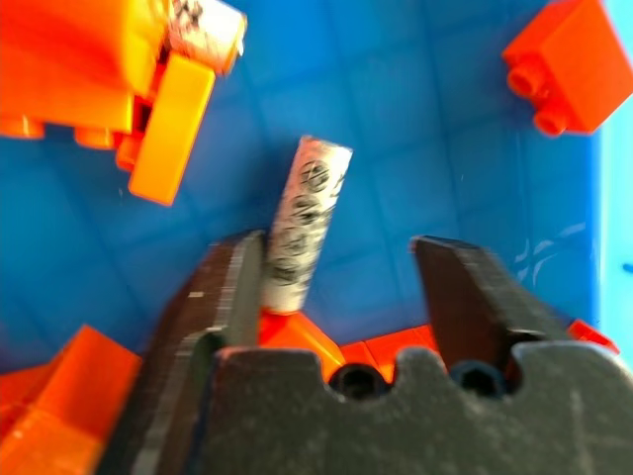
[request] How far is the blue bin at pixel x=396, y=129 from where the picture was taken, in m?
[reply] Around 0.112 m.
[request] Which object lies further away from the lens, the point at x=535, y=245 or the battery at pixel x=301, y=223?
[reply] The point at x=535, y=245 is further.
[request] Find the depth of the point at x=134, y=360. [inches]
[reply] Depth: 4.1 in.
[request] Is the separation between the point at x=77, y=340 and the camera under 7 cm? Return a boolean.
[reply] False
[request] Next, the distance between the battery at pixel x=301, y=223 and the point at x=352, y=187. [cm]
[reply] Estimated: 2.3 cm.
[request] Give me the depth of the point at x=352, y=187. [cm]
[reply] It's 11.5 cm away.
